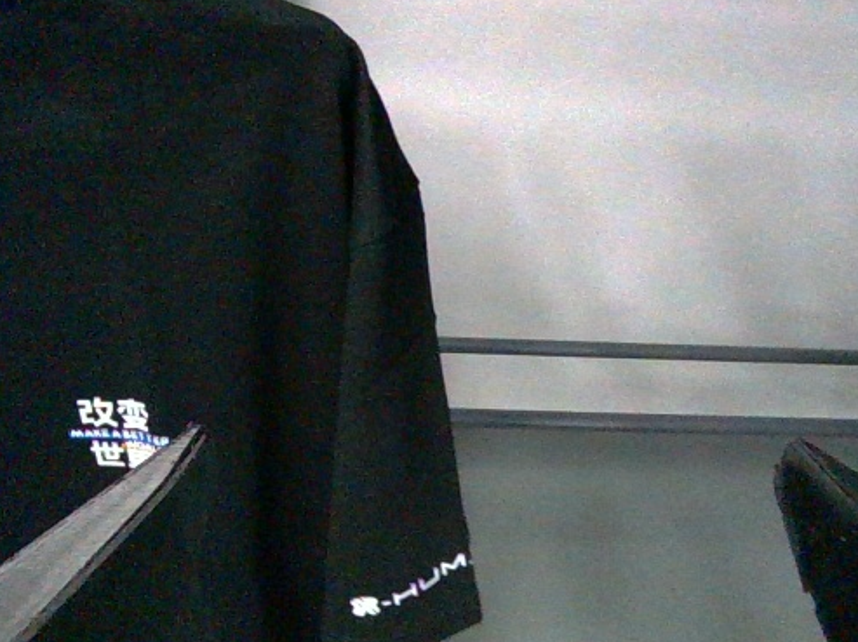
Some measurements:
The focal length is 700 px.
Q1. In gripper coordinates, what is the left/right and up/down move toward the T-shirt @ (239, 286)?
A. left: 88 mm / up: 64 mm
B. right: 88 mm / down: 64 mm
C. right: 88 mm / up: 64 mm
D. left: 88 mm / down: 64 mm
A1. D

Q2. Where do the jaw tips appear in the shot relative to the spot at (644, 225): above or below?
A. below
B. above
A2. A

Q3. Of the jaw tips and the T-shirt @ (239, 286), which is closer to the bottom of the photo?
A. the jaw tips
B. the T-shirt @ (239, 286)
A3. A

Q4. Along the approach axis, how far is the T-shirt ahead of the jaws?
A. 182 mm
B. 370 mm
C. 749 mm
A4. A

